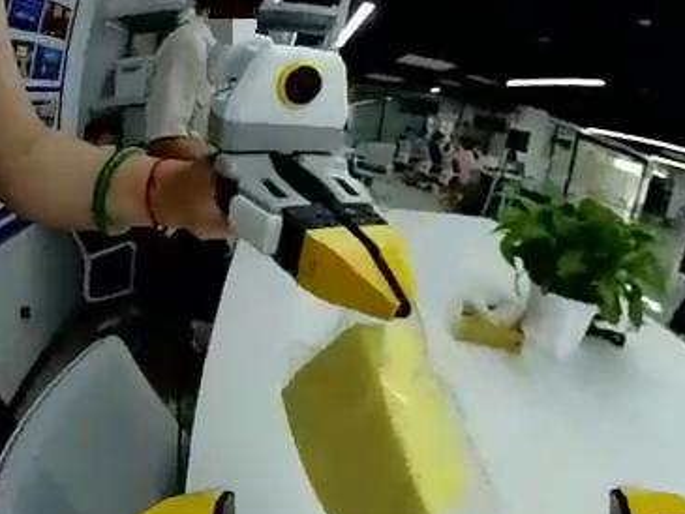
Give the 3D distance separating the yellow rectangular silicone block at (372,426) and the potted plant at (578,254). Give it in centimeters. Reply in plain English. -> I get 58.1 centimetres.
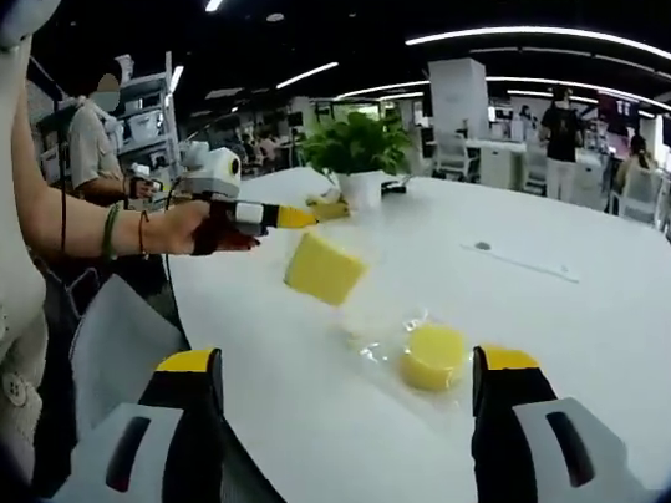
Give the 3D distance separating the thin strip at (525,263) and the square yellow block at (324,268). Give it in centimeters. Reply in plain English. -> I get 44.1 centimetres.
